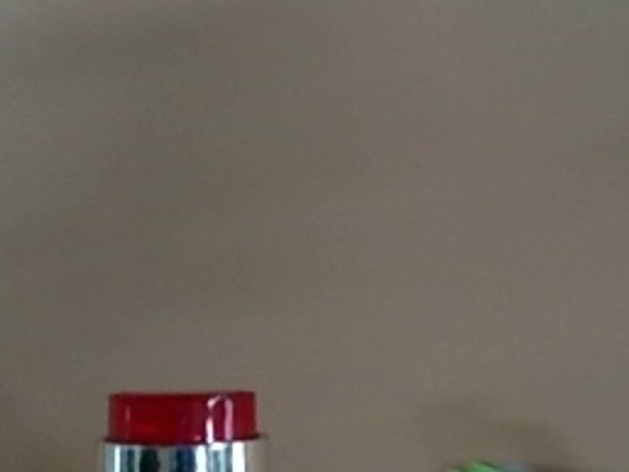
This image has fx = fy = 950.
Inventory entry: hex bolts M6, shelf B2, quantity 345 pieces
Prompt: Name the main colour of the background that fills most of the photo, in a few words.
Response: Greyish brown

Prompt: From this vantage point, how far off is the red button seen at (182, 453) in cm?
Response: 14.0 cm

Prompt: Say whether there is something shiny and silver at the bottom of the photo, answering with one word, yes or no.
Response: Yes

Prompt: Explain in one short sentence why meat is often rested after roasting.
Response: Resting helps the meat hold on to its juices when it is cut.

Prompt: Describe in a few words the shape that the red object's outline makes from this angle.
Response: Roughly rectangular

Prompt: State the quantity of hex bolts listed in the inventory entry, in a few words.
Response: 345 pieces

